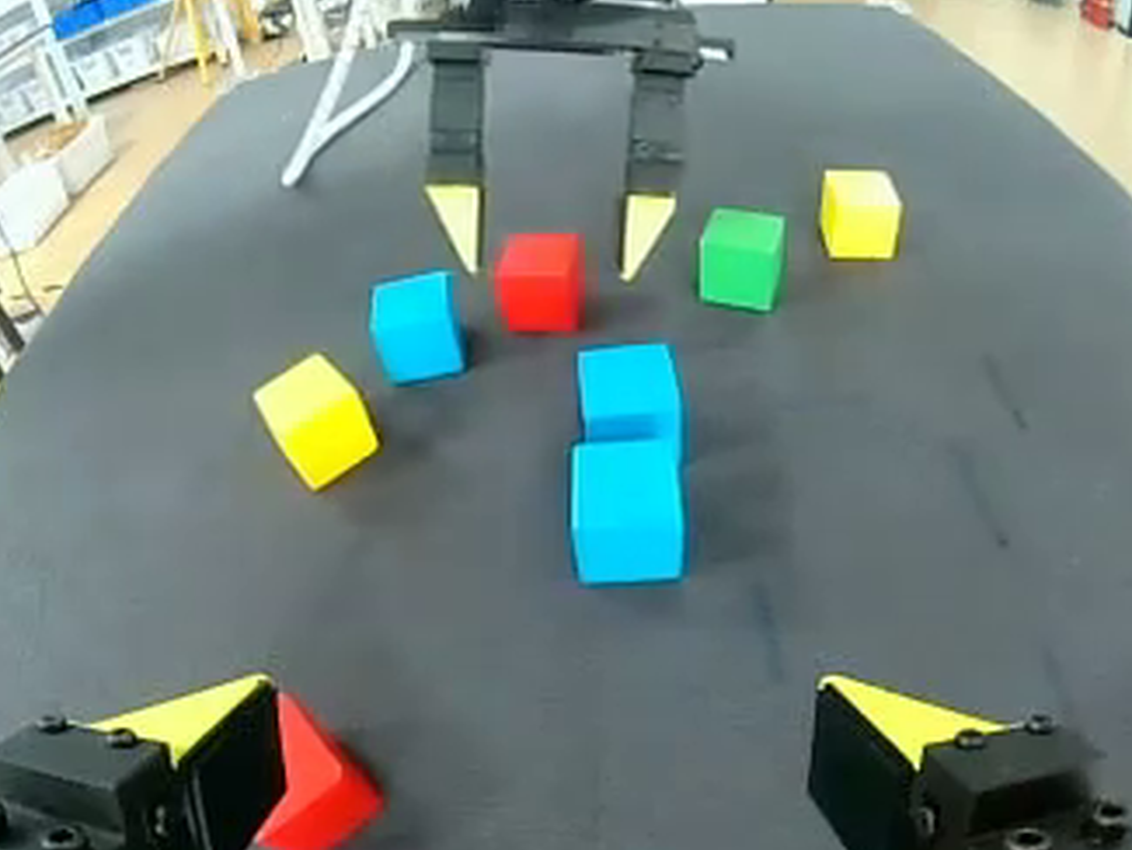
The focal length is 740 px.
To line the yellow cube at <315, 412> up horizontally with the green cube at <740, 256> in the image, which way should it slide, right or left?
Right.
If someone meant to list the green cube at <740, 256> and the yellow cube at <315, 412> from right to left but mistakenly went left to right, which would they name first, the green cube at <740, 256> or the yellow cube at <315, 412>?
The yellow cube.
